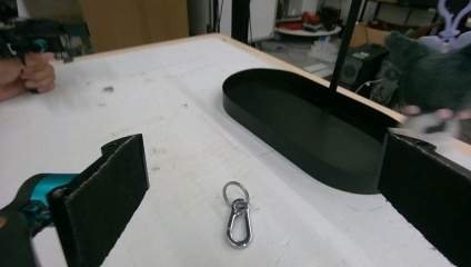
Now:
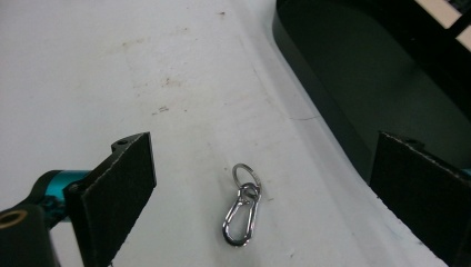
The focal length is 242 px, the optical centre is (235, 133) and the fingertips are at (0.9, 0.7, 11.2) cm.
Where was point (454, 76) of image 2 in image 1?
[347, 112]
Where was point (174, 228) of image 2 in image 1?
[186, 249]
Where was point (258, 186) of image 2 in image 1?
[246, 199]
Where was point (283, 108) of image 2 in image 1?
[247, 150]
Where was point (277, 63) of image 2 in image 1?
[233, 126]
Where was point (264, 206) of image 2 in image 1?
[254, 214]
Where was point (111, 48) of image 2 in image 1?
[102, 138]
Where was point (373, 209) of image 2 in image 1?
[332, 197]
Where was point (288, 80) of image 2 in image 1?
[244, 134]
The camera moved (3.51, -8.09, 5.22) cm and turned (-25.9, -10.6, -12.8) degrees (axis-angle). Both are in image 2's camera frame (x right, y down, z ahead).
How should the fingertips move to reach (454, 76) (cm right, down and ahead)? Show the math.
In image 1: (347, 112)
Lens distortion: small
Corrected for the turn = (347, 112) rotated by (25.9, 10.6, 12.8) degrees = (446, 19)
Shift in y = 19 − 76 = -57 px
Pixels from centre = 19 − 133 = -114 px
Depth = (focal length × move down − pixels from centre × move ahead) ÷ shift = (242 × (-8.09) − (-114) × 5.22) ÷ (-57) = (-1957.78 − (-595.08)) ÷ (-57) = -1362.7 ÷ (-57) = 23.9 cm
Right of the camera ≈ 21.9 cm
Down from the camera ≈ -5.7 cm
Offset = (right, down, depth) − fingertips = (21.9, -5.7, 23.9) − (0.9, 0.7, 11.2) = (21.0, -6.4, 12.7) cm
Is that point where the fingertips would close? no
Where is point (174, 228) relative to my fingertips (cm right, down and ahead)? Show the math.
In image 1: (186, 249)
Lens distortion: small
Corrected for the turn = (186, 249) rotated by (25.9, 10.6, 12.8) degrees = (224, 124)
Shift in y = 124 − 228 = -104 px
Pixels from centre = 124 − 133 = -9 px
Depth = (focal length × move down − pixels from centre × move ahead) ÷ shift = (242 × (-8.09) − (-9) × 5.22) ÷ (-104) = (-1957.78 − (-46.98)) ÷ (-104) = -1910.8 ÷ (-104) = 18.4 cm
Right of the camera = (x − centre x) × depth ÷ focal length = (174 − 235) × 18.4 ÷ 242 = -4.6 cm
Down from the camera = (y − centre y) × depth ÷ focal length = (228 − 133) × 18.4 ÷ 242 = 7.2 cm
Offset = (right, down, depth) − fingertips = (-4.6, 7.2, 18.4) − (0.9, 0.7, 11.2) = (-5.5, 6.5, 7.2) cm
Is that point where the fingertips would close? no
